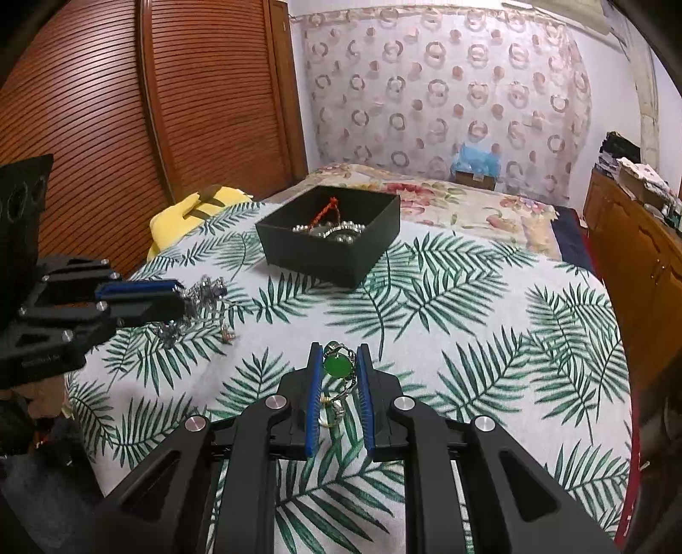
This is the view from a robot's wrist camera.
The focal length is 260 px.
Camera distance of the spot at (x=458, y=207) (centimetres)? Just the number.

102.9

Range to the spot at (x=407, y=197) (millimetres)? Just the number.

1124

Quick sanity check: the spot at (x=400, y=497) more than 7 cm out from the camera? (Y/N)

Y

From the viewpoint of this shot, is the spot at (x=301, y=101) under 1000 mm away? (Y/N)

N

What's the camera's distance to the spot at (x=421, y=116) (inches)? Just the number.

63.9

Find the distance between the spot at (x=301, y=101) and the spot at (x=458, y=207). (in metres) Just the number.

1.752

